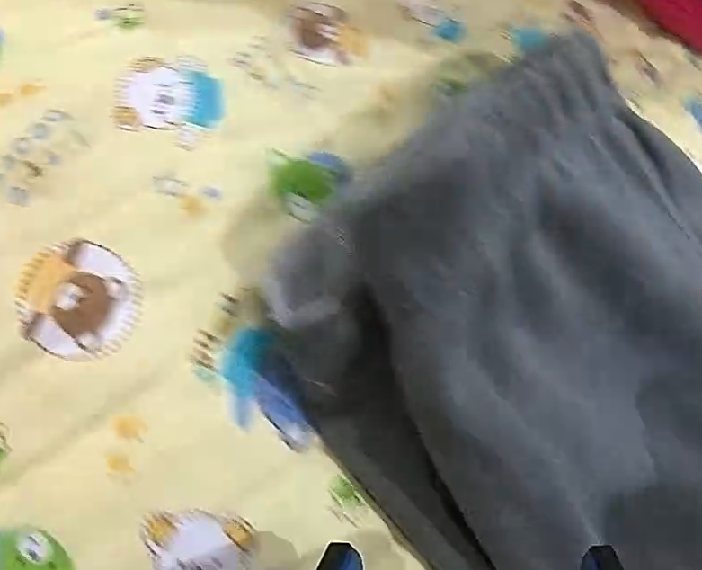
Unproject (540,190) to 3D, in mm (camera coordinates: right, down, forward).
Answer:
(54, -29, 155)

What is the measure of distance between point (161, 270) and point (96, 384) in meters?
0.033

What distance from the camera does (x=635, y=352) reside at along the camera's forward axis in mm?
172

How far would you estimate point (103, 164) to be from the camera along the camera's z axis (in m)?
0.141

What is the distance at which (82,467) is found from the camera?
0.117 meters

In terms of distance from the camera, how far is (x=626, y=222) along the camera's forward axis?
165 millimetres

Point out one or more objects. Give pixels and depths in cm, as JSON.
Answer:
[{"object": "yellow cartoon-print bedsheet", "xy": [31, 214], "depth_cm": 12.8}]

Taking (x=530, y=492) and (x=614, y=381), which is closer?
(x=530, y=492)

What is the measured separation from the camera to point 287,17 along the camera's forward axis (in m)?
0.184

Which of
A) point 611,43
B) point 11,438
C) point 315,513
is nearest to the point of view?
point 11,438

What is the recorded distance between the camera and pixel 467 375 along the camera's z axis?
14.1 cm

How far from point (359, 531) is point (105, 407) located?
0.075 m

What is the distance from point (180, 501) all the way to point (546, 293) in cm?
11.7

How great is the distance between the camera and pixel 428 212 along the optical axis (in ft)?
0.458

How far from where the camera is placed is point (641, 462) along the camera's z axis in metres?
0.167

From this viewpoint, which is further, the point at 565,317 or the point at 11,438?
the point at 565,317

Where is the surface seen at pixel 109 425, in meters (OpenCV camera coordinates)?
(-0.060, 0.030, 0.123)
